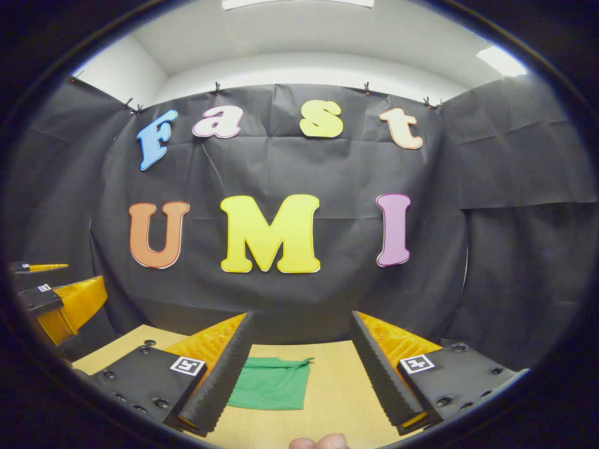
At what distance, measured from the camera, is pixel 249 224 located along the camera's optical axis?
0.696m

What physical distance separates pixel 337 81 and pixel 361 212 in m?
0.990

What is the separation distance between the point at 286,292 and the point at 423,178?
2.624ft

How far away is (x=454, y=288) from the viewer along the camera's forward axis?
0.668 metres

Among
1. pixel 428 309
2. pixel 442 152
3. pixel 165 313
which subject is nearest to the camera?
pixel 165 313

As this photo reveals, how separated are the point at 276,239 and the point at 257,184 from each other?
24.6 centimetres

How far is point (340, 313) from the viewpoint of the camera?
669mm

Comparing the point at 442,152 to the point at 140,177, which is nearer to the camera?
the point at 140,177

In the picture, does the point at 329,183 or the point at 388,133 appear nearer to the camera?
the point at 329,183

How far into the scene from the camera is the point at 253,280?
657 millimetres

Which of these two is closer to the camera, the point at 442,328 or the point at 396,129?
the point at 442,328

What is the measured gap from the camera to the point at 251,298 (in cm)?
64.2

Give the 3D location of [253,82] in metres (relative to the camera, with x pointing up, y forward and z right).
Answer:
(0.962, 0.887, -0.267)

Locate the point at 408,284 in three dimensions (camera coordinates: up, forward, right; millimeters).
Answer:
(-272, 692, 440)

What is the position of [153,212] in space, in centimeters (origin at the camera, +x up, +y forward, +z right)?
(6.0, 67.9, -61.2)

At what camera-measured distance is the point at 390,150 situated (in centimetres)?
81.0

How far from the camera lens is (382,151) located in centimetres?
80.9

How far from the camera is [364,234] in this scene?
711mm

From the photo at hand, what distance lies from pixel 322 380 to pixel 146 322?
2.556 ft

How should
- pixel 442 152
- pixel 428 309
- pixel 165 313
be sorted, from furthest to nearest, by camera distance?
1. pixel 442 152
2. pixel 428 309
3. pixel 165 313

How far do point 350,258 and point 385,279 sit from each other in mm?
176

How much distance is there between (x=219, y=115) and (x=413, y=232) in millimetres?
1101

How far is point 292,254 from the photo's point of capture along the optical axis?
0.682 metres
